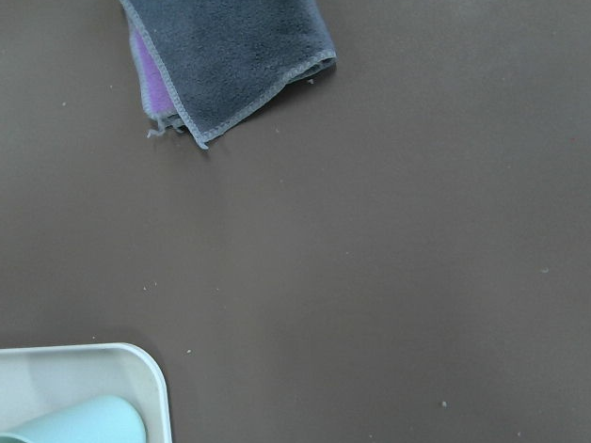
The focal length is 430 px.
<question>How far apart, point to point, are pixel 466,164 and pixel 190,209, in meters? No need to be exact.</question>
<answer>approximately 0.18 m</answer>
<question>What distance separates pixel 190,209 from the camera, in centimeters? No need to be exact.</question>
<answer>approximately 30 cm</answer>
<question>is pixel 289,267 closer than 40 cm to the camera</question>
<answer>yes</answer>
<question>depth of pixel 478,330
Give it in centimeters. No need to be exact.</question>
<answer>approximately 25 cm</answer>
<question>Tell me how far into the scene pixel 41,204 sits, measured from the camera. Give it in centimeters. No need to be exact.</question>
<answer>approximately 33 cm</answer>
